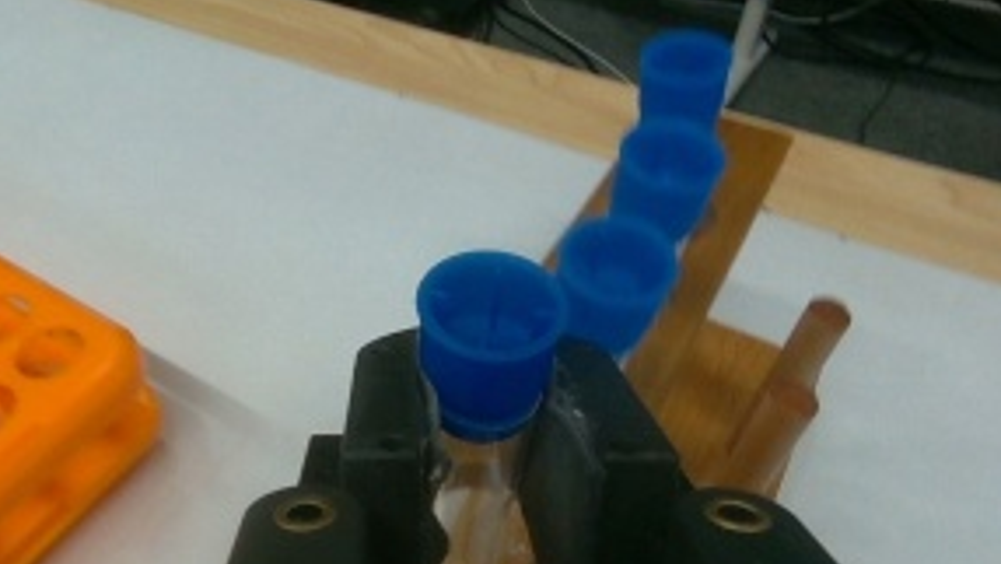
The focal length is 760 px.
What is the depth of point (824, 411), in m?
0.237
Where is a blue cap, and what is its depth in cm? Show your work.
Pixel: (491, 310)
Edges: (491, 253), (491, 439)
Apparent size = 439 − 253 = 186 px
Actual size ≈ 1.9 cm
Depth = focal length × actual size ÷ apparent size = 760 × 1.9 ÷ 186 = 7.8 cm
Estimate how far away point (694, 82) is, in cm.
13.4
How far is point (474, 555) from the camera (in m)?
0.100
